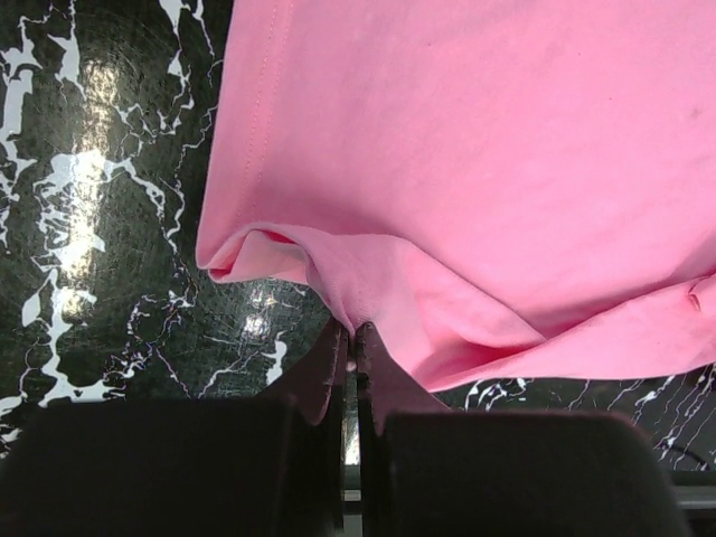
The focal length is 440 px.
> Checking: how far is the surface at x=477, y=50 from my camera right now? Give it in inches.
7.9 in
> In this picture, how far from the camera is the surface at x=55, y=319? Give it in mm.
193 mm
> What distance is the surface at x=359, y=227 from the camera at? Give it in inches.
8.5 in
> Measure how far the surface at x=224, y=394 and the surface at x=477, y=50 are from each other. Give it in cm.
21.4 cm
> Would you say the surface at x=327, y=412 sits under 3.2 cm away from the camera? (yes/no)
No
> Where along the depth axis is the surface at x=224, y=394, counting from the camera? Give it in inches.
9.2 in
